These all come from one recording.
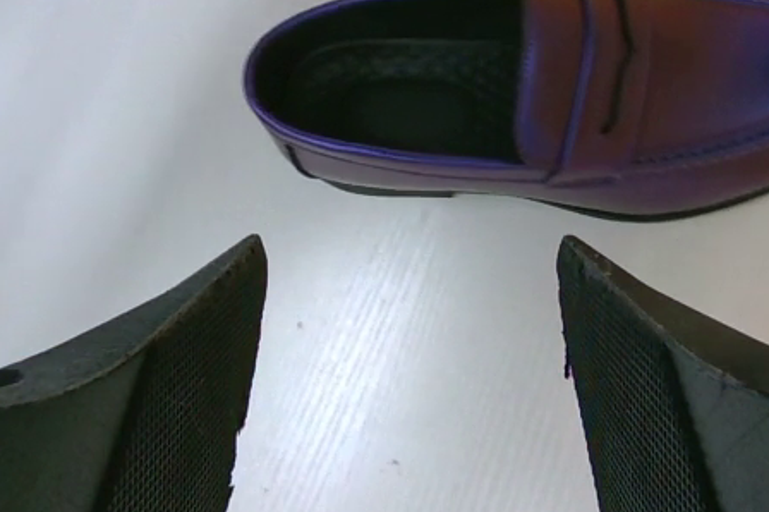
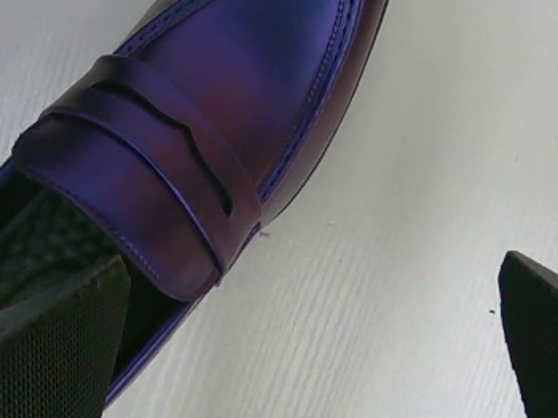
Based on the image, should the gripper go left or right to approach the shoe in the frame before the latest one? Right
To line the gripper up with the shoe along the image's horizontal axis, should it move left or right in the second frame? Left
